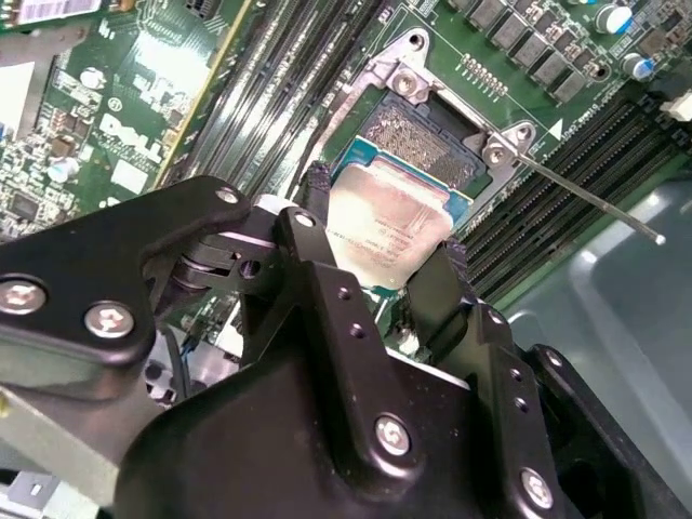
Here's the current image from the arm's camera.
How much is the distance from the cpu at pixel (x=391, y=222) to the thin locking lever at pixel (x=595, y=199) (cm)?
6.3 cm
How do the point at (x=170, y=172) and the point at (x=238, y=285) compare, which is closer to the camera?
the point at (x=238, y=285)
Distance of the thin locking lever at pixel (x=595, y=199) from the lens (cm)?
13.0 cm
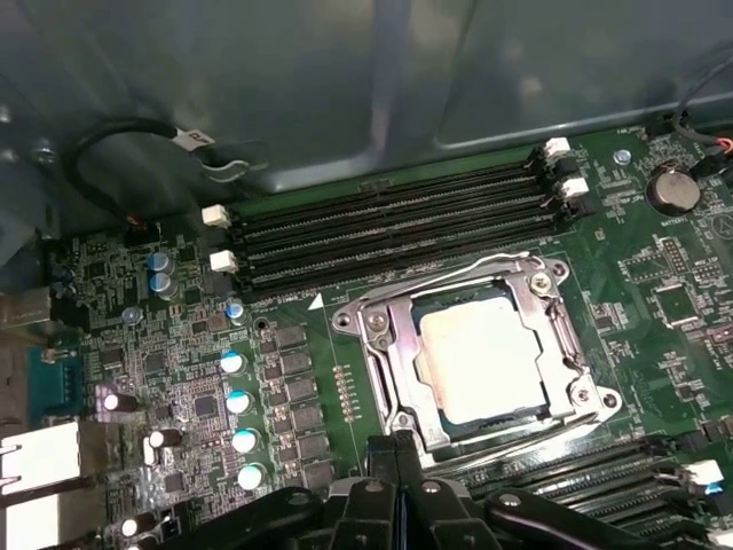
How much is the distance from the point at (x=644, y=394) to the cpu cover at pixel (x=384, y=345) (cm)?
10.5 cm
How do the point at (x=435, y=152) and the point at (x=573, y=59) compare, which is closer to the camera?
the point at (x=573, y=59)
Distance of the coin battery at pixel (x=670, y=189) from the lens (cm)?
20.2 cm
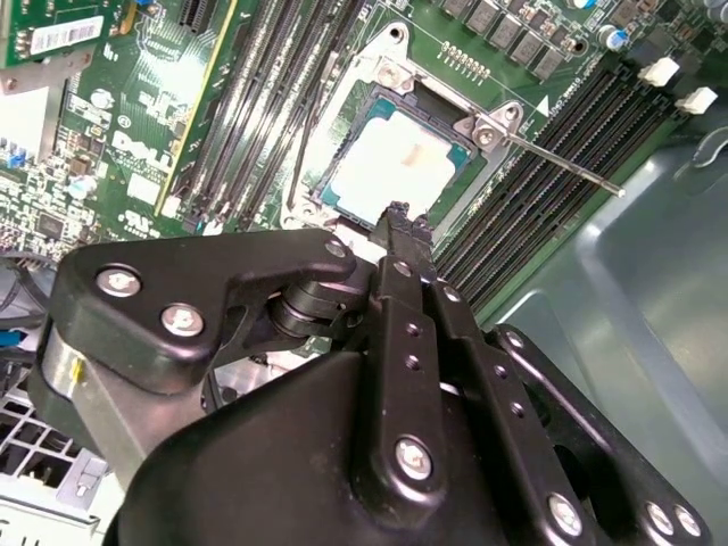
How much is the distance from the point at (x=692, y=315) to the point at (x=536, y=375) (cm)?
8.1 cm
How do the point at (x=692, y=315) and the point at (x=357, y=154) compare, which is closer to the camera?
the point at (x=692, y=315)
Distance of the point at (x=576, y=152) from the lens (cm)?
18.9 cm
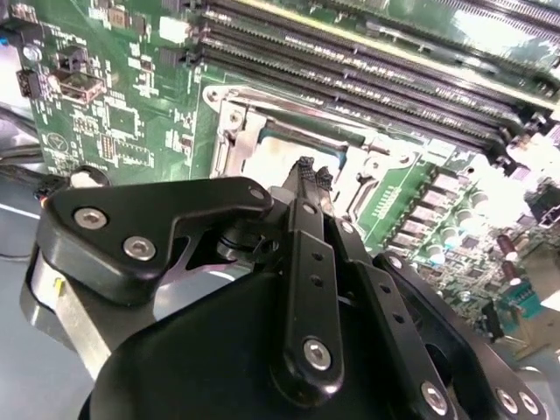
How much is the distance from the point at (x=90, y=107) to the cover at pixel (x=238, y=131) (cm)?
8.0 cm
How do the point at (x=29, y=186) and the cpu at pixel (x=267, y=161) compare, which is closer to the camera?
the cpu at pixel (x=267, y=161)
Distance of the point at (x=101, y=32) from the lens (cm)?
15.0 cm
